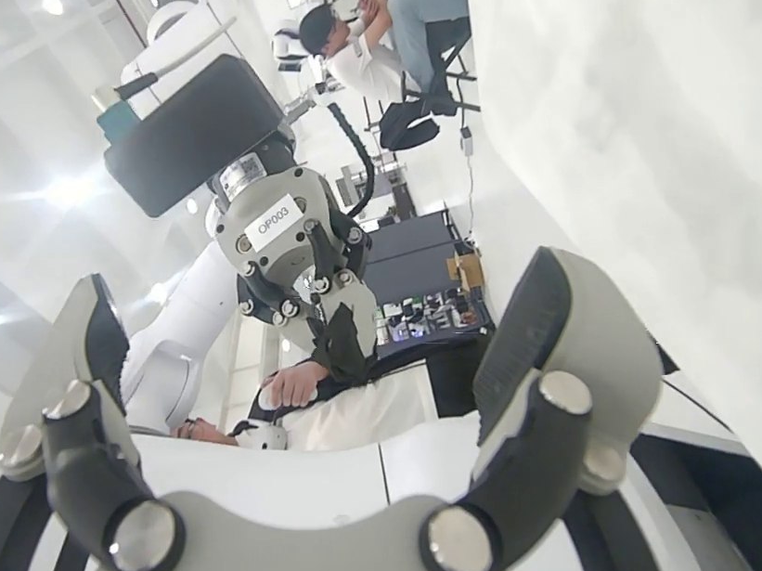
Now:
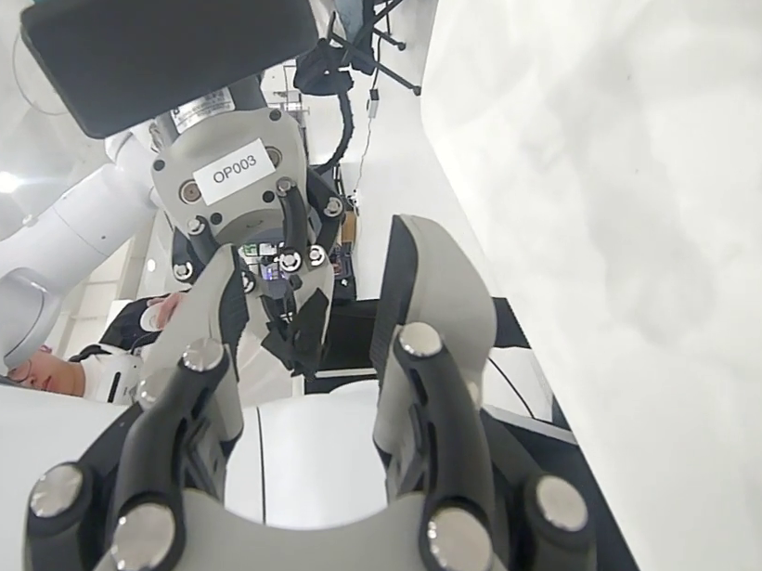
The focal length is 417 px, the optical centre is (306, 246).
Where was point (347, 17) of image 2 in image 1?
[417, 71]
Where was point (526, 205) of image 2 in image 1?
[599, 188]
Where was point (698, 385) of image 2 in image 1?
out of view
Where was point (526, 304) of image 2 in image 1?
[632, 292]
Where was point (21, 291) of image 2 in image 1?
[170, 362]
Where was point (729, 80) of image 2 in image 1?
[723, 7]
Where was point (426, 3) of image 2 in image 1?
hidden
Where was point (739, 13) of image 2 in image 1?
out of view
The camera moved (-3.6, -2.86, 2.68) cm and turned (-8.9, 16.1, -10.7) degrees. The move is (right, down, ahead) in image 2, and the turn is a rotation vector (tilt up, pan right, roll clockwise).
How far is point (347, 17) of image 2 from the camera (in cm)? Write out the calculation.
Match in image 1: (417, 71)
Lens distortion: small
With the camera's turn undone = (417, 71) rotated by (8.9, -16.1, 10.7) degrees = (339, 14)
Parallax in x = 339 - 347 = -8 px, too small to triangulate
Depth ≈ 203.6 cm
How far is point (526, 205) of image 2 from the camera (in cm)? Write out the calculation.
Match in image 1: (599, 188)
Lens distortion: small
With the camera's turn undone = (599, 188) rotated by (8.9, -16.1, 10.7) degrees = (465, 173)
Parallax in x = 465 - 526 = -61 px
Pixels from centre = 465 - 306 = 159 px
Depth = (focal length * move right - pixels from centre * move ahead) / parallax = (417 * (-3.6) - 159 * 2.68) / (-61) = (-1501.2 - 426.12) / (-61) = -1927.32 / (-61) = 31.6 cm
